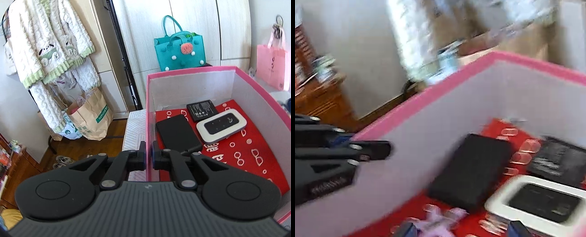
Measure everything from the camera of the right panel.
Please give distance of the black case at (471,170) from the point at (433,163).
~4.8 centimetres
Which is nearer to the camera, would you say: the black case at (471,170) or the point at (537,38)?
the black case at (471,170)
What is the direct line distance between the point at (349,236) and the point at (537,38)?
~104.2 centimetres
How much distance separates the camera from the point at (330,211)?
~29.7 centimetres
